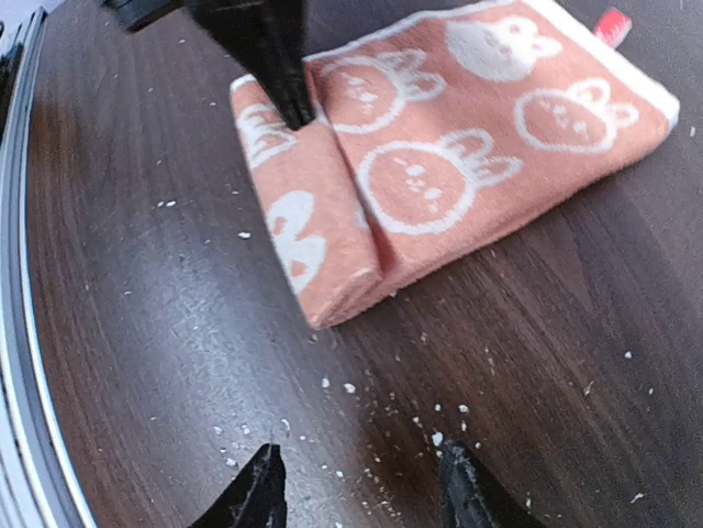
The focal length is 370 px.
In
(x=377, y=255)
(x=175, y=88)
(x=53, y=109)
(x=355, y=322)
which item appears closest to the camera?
(x=377, y=255)

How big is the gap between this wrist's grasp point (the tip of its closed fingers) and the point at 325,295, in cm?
5.7

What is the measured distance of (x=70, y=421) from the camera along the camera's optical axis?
149 millimetres

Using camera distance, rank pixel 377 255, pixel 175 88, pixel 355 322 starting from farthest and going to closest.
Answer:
1. pixel 175 88
2. pixel 355 322
3. pixel 377 255

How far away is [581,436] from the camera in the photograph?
0.403 feet

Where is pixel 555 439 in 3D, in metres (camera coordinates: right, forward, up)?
(0.080, 0.124, -0.072)

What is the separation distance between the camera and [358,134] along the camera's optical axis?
0.16 meters

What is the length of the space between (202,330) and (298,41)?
130mm

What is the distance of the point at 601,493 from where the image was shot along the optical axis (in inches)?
4.46

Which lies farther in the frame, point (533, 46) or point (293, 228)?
point (533, 46)

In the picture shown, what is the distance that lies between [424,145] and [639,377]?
0.462 feet

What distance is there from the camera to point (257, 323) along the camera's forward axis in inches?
6.05

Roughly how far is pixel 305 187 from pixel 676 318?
0.18m

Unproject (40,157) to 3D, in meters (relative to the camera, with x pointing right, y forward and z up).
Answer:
(-0.253, 0.214, 0.083)

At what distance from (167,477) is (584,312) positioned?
0.20 meters

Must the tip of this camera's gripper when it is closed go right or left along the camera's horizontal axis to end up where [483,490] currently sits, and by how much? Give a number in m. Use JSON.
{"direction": "right", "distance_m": 0.025}

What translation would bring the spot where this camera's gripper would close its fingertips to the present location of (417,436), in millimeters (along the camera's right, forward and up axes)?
(22, 41, -13)

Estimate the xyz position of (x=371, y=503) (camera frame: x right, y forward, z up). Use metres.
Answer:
(0.006, 0.126, -0.095)

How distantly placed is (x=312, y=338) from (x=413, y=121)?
0.10m

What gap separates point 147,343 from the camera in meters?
0.16

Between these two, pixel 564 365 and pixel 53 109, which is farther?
pixel 53 109

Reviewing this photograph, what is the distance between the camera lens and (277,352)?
0.15 m

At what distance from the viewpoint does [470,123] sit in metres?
0.15

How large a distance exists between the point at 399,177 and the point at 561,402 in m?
0.11

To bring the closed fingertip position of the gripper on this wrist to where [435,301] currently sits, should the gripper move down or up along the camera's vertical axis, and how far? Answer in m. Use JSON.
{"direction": "up", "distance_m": 0.038}

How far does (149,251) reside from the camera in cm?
17.1

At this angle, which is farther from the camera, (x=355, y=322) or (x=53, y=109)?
(x=53, y=109)
